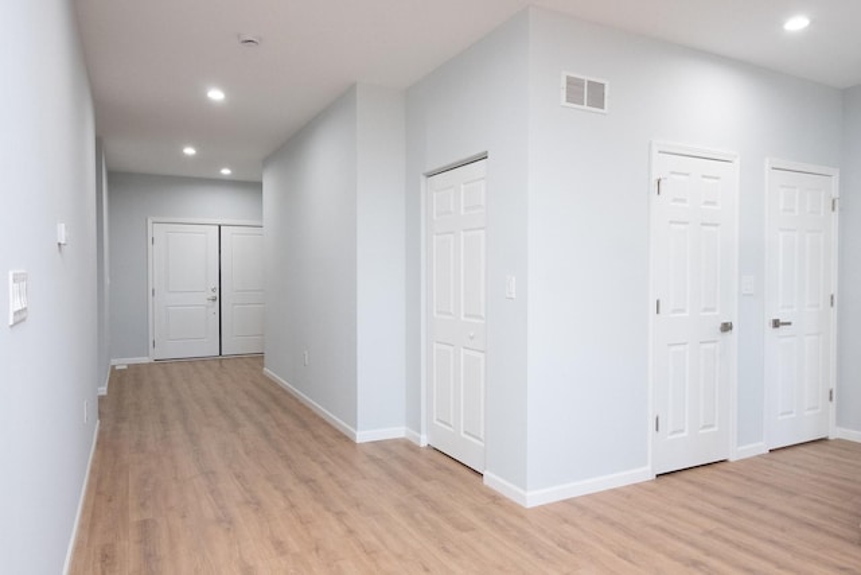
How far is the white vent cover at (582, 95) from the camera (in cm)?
323.0
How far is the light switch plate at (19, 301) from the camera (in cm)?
155.4
